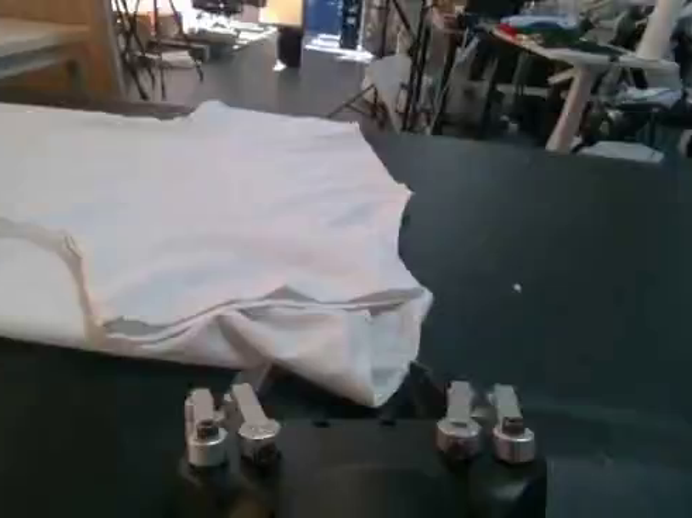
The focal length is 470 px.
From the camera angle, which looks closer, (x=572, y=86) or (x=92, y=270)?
(x=92, y=270)

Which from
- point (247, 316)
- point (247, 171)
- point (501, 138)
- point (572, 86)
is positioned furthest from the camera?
point (501, 138)

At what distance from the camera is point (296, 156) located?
485mm

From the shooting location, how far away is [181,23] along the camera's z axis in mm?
4787

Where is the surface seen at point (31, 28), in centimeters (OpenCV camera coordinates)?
(-73.6, -53.9, 105.7)

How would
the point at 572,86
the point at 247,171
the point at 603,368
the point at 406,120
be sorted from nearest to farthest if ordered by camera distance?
the point at 603,368
the point at 247,171
the point at 572,86
the point at 406,120

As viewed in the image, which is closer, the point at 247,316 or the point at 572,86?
the point at 247,316

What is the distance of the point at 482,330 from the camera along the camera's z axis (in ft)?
0.926

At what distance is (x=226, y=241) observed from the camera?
0.325 meters

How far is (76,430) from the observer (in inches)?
7.71

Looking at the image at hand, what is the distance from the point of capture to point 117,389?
217 millimetres

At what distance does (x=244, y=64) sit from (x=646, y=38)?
4325 mm

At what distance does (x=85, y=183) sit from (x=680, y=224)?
0.533m

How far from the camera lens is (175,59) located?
468.9 cm

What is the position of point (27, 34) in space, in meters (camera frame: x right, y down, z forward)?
(-0.699, -0.493, 0.991)

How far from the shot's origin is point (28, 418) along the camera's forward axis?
0.198 metres

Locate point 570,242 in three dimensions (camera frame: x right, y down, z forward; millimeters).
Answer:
(183, -13, 389)

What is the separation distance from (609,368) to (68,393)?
28.2 centimetres

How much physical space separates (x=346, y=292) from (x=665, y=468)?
0.564ft

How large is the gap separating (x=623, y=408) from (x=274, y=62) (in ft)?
17.975

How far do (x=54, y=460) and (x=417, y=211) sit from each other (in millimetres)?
316

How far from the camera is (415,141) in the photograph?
0.572m
